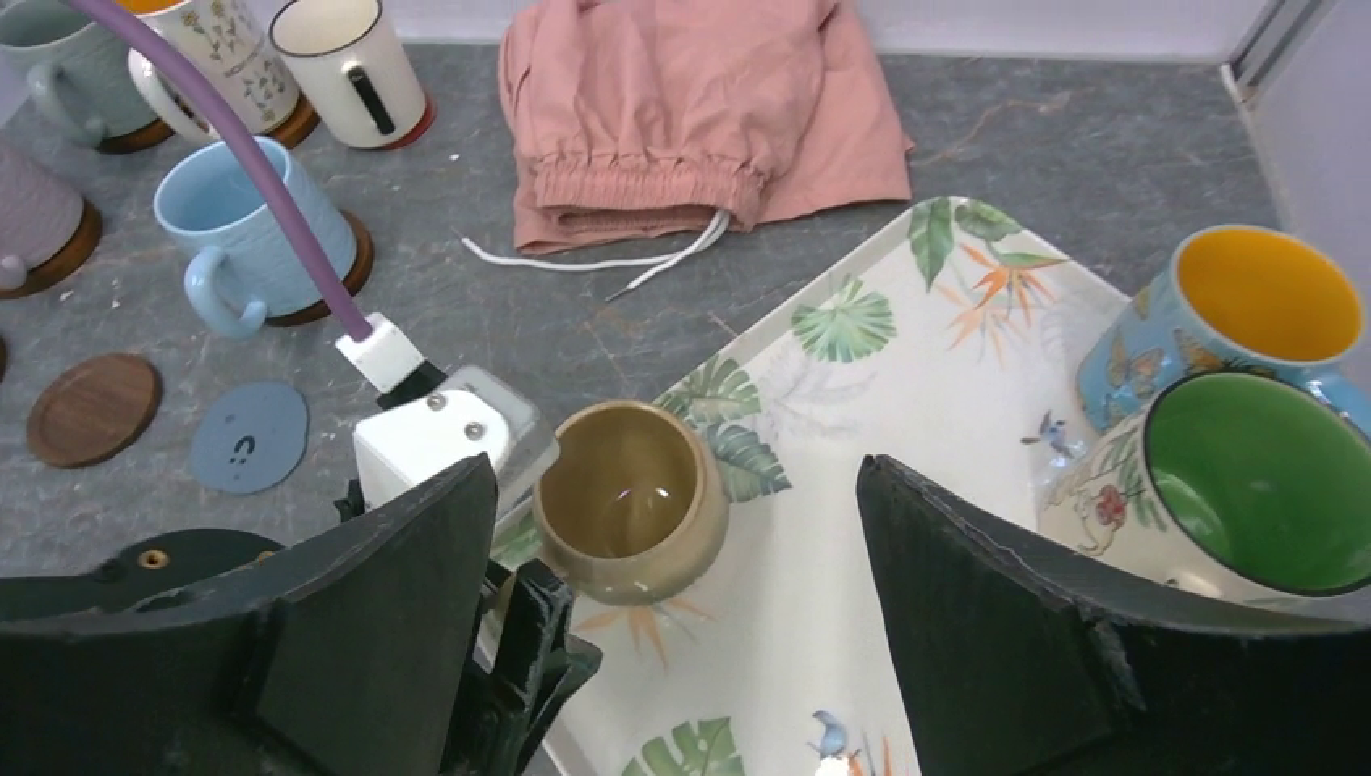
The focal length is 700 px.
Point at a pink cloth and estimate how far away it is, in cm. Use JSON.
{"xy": [696, 113], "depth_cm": 49.3}
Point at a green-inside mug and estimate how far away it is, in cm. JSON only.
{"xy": [1269, 461], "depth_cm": 34.0}
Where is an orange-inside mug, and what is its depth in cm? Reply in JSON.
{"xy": [1269, 291], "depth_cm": 36.0}
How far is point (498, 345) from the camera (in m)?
0.497
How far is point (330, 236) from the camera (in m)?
0.500
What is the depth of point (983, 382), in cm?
44.7
